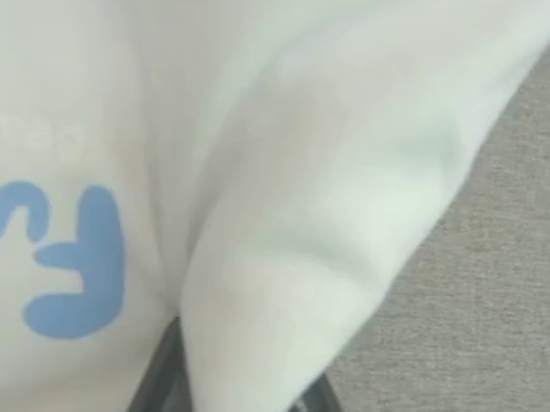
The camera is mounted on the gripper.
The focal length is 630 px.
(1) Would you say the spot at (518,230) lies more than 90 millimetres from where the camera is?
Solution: yep
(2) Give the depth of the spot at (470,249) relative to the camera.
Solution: Approximately 199 millimetres.
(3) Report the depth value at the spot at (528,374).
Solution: Maybe 198 millimetres.
